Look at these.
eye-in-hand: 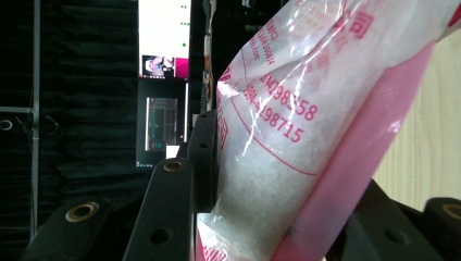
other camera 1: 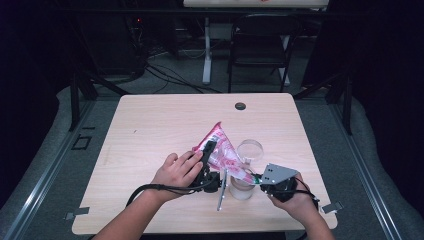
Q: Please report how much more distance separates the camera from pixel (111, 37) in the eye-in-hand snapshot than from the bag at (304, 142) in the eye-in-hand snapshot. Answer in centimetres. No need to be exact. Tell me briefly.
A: Pixel (111, 37) in the eye-in-hand snapshot is 217 cm farther back.
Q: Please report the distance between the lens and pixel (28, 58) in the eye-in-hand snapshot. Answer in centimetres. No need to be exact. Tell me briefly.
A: 217 cm from the camera.
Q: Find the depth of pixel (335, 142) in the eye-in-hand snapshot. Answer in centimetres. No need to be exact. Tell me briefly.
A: Looks like 6 cm.
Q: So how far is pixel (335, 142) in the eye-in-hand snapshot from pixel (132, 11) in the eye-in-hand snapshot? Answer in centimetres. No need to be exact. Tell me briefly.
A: I get 266 cm.
